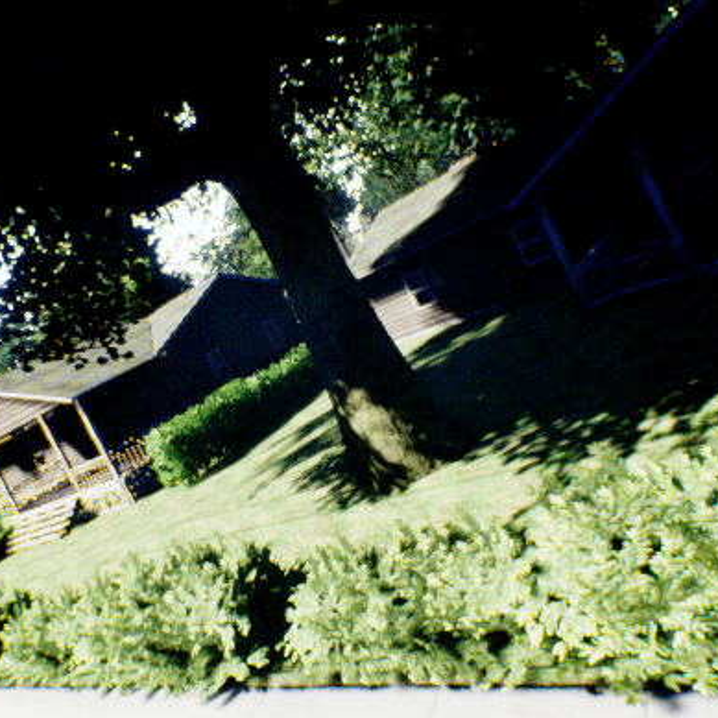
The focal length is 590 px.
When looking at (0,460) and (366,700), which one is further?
(0,460)

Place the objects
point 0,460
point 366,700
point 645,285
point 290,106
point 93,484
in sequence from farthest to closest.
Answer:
point 0,460
point 93,484
point 645,285
point 290,106
point 366,700

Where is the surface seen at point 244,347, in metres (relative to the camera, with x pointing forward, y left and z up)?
(28.70, 5.79, 0.57)

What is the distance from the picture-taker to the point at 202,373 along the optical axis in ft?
84.2

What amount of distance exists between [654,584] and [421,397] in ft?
21.3

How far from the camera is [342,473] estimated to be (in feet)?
44.7

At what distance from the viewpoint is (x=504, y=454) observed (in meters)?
10.7

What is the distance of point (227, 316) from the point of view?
1119 inches

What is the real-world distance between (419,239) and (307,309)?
13480mm

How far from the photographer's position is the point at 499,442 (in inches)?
447

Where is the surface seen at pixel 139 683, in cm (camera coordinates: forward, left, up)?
(827, 319, -467)

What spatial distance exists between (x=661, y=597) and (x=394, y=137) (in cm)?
3753

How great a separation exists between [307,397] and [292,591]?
672 inches

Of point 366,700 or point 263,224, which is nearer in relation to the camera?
point 366,700

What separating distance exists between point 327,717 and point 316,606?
3.60 feet

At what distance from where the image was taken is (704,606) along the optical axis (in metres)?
5.12

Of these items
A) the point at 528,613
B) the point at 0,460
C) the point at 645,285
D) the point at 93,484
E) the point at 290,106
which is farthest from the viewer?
the point at 0,460

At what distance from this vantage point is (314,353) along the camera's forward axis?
11.4m

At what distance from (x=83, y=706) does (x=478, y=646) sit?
6267 millimetres

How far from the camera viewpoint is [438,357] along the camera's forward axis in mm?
20658

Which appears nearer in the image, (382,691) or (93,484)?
(382,691)

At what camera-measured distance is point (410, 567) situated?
259 inches

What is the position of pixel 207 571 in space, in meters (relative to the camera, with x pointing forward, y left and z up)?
(8.20, 2.17, -2.99)
